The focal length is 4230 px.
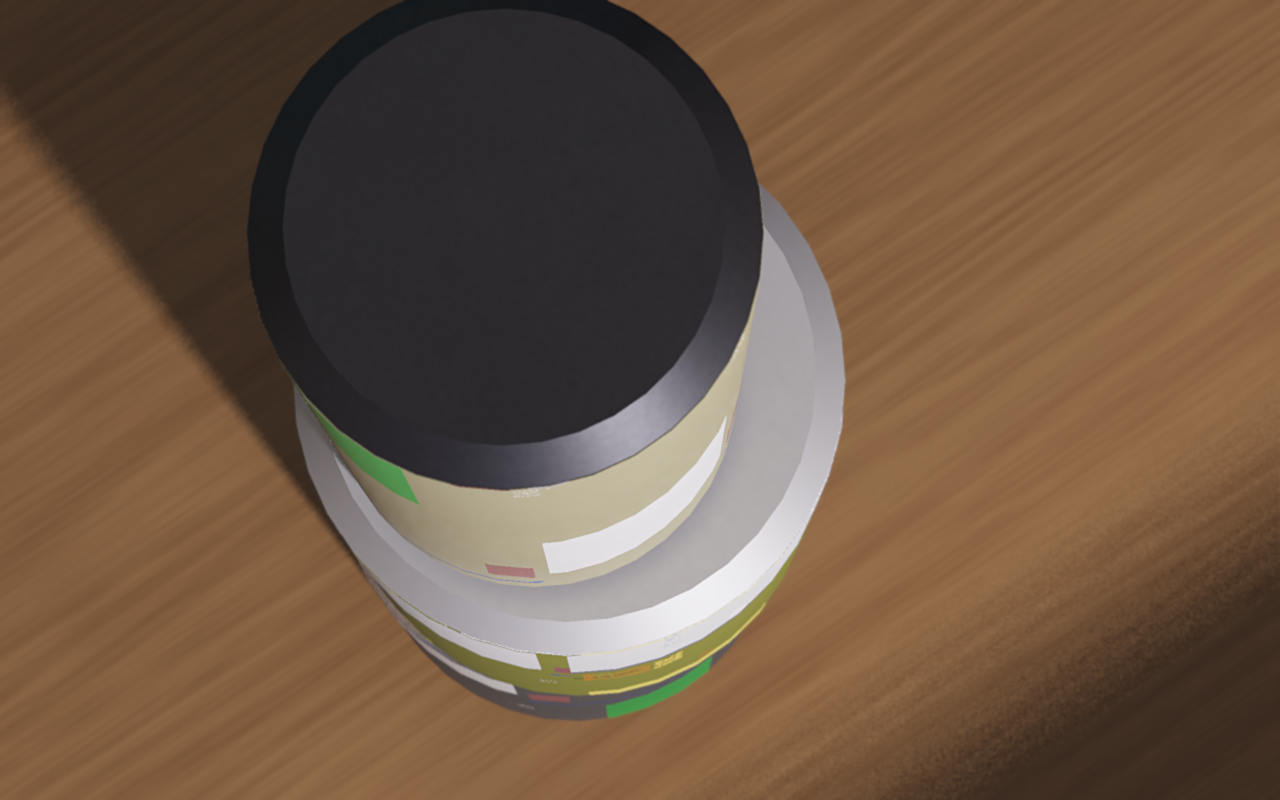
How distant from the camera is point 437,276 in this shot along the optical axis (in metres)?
0.43

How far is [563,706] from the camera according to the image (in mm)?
723

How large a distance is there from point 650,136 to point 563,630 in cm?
14.2

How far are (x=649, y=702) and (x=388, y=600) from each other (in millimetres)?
97

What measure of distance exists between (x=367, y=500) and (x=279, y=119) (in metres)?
0.13

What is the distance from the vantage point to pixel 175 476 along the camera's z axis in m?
0.78

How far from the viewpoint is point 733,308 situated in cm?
43.1

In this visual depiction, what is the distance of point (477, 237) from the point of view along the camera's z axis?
16.92 inches

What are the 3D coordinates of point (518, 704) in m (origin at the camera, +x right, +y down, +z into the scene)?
(-0.021, 0.053, 0.739)

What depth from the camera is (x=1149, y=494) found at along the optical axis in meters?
0.78

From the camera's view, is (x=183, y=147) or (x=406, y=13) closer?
(x=406, y=13)

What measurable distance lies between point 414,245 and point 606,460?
29 mm

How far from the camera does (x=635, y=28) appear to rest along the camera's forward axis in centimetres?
43.5

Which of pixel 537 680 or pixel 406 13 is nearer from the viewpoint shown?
pixel 406 13

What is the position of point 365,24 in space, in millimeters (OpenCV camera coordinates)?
(-28, -39, 436)

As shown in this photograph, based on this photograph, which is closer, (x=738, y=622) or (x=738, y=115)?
(x=738, y=622)

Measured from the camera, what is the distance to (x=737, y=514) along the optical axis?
0.56 metres
